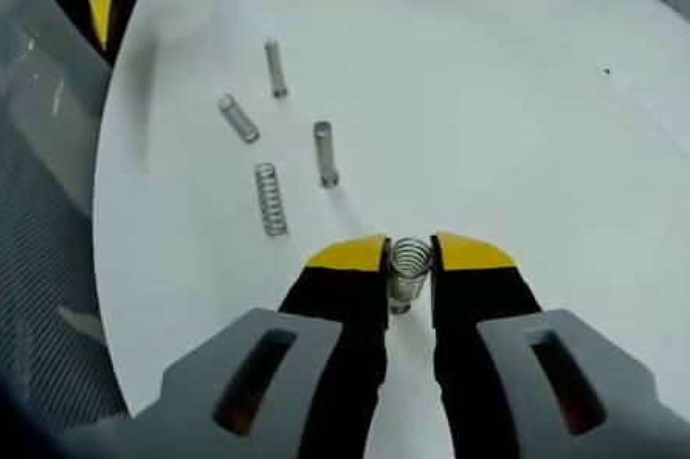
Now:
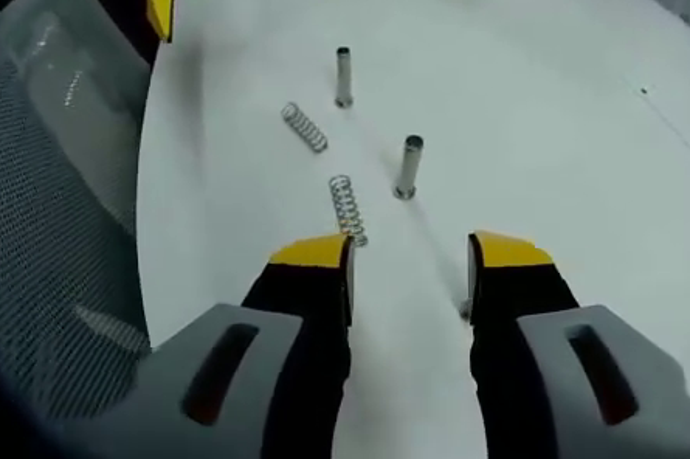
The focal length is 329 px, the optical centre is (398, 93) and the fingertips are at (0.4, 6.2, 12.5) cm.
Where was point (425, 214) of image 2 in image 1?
[349, 202]
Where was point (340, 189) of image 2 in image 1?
[264, 177]
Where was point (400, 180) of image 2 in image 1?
[321, 168]
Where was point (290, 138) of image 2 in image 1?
[225, 129]
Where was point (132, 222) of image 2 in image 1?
[92, 215]
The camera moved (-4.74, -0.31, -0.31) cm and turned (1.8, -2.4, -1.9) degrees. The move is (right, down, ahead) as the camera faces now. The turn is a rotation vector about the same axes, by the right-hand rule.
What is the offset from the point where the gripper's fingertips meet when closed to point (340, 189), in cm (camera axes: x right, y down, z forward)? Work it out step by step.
Match in image 1: (264, 177)
Lens distortion: too large to triangulate
Estimated depth ~ 22.8 cm
Right of the camera ~ -4.2 cm
Down from the camera ~ 7.0 cm
Offset = (right, down, depth) - fingertips = (-4.2, 7.0, 22.8) - (0.4, 6.2, 12.5) = (-4.6, 0.8, 10.3) cm
Would closing now pinch that exact spot? no
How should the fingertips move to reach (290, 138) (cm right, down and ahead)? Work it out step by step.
Match in image 1: (225, 129)
Lens distortion: too large to triangulate
Estimated depth ~ 26.0 cm
Right of the camera ~ -8.9 cm
Down from the camera ~ 3.7 cm
Offset = (right, down, depth) - fingertips = (-8.9, 3.7, 26.0) - (0.4, 6.2, 12.5) = (-9.3, -2.5, 13.5) cm
Would closing now pinch that exact spot? no
